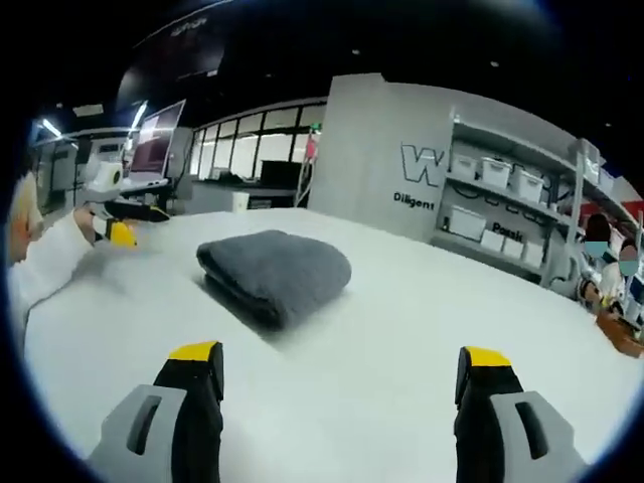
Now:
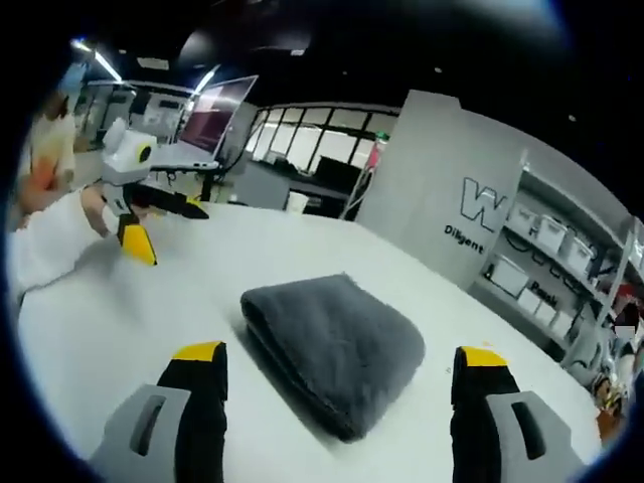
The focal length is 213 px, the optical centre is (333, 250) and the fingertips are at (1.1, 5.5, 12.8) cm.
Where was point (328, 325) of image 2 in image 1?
[264, 256]
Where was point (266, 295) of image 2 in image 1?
[214, 244]
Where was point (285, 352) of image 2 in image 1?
[230, 275]
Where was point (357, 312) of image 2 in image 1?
[288, 246]
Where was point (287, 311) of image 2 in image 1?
[230, 250]
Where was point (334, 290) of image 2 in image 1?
[268, 237]
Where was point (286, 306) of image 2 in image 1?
[229, 248]
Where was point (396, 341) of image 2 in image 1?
[323, 259]
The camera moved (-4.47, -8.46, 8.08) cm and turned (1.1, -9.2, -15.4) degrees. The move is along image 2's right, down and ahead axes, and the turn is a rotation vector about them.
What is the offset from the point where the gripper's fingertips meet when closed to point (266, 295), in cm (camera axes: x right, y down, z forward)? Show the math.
In image 1: (214, 244)
Lens distortion: too large to triangulate
Depth by eye ≈ 21.0 cm
Right of the camera ≈ -6.9 cm
Down from the camera ≈ 4.6 cm
Offset = (right, down, depth) - fingertips = (-6.9, 4.6, 21.0) - (1.1, 5.5, 12.8) = (-8.0, -0.9, 8.2) cm
Would the fingertips close on that exact spot? no
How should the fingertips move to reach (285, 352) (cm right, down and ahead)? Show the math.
In image 1: (230, 275)
Lens distortion: too large to triangulate
Depth by eye ≈ 17.5 cm
Right of the camera ≈ -4.4 cm
Down from the camera ≈ 9.3 cm
Offset = (right, down, depth) - fingertips = (-4.4, 9.3, 17.5) - (1.1, 5.5, 12.8) = (-5.5, 3.8, 4.7) cm
Would the fingertips close on that exact spot? no
